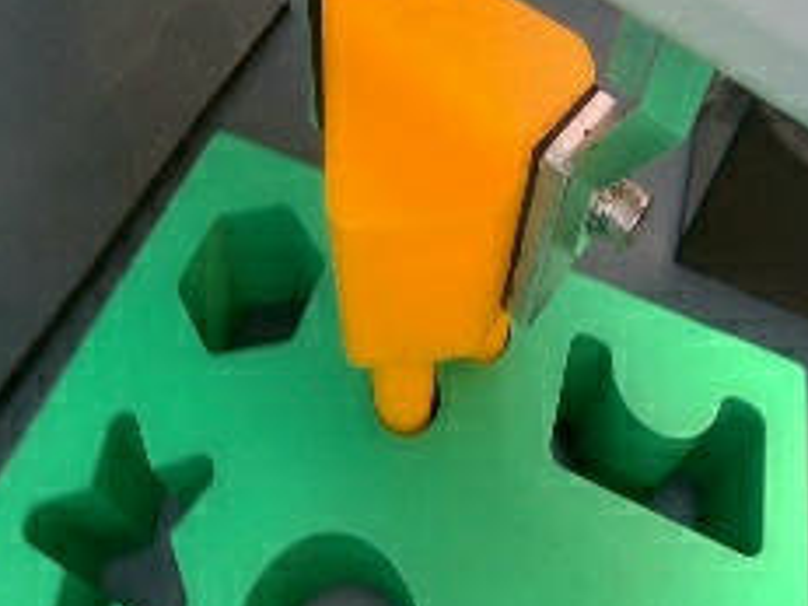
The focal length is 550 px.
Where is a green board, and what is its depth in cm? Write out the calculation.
Pixel: (599, 530)
Edges: (26, 437), (806, 437)
Apparent size = 806 - 26 = 780 px
Actual size: about 24.5 cm
Distance = focal length * actual size / apparent size = 550 * 24.5 / 780 = 17.3 cm
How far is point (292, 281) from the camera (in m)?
0.243
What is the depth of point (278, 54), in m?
0.333
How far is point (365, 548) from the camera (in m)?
0.162
